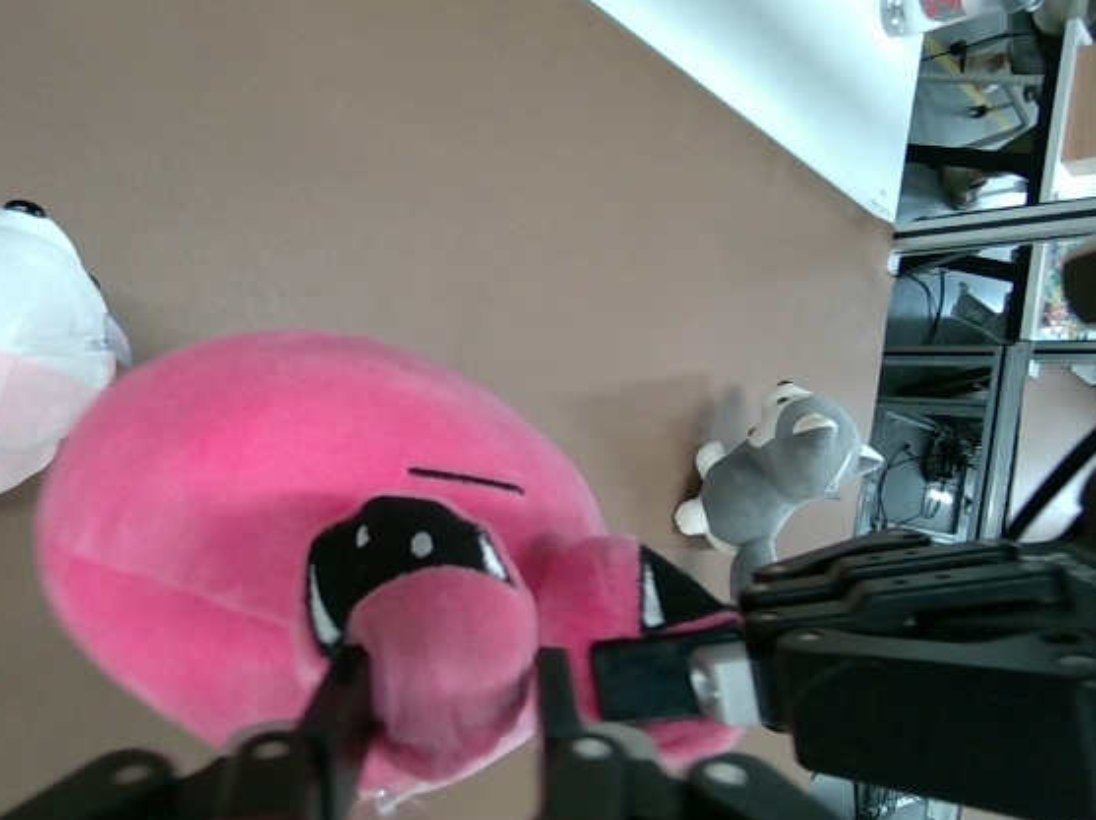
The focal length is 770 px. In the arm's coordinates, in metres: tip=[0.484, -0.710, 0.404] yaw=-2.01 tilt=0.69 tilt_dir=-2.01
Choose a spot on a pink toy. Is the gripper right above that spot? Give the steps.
Pink toy: at (278, 496)
Where the gripper would land: (452, 719)
Error right in the image ≈ -0.014 m
Error up in the image ≈ 0.044 m
Image right, in the arm's axes = (cos(yaw), sin(yaw)) = (cos(-2.01), sin(-2.01)) = (-0.425, -0.905)
Image up, in the arm's axes = (-sin(yaw), cos(yaw)) = (0.905, -0.425)
Move = error right × image right + error up × image up = -0.014 × (-0.425, -0.905) + 0.044 × (0.905, -0.425) = (0.046, -0.006) m
Goal = tip + move = (0.484, -0.710) + (0.046, -0.006) = (0.530, -0.716) m
Distance to move = √(0.046² + (-0.006)²) = 0.046 m
Lined up (within 0.02 m)? 0.046 ≥ 0.02, so no
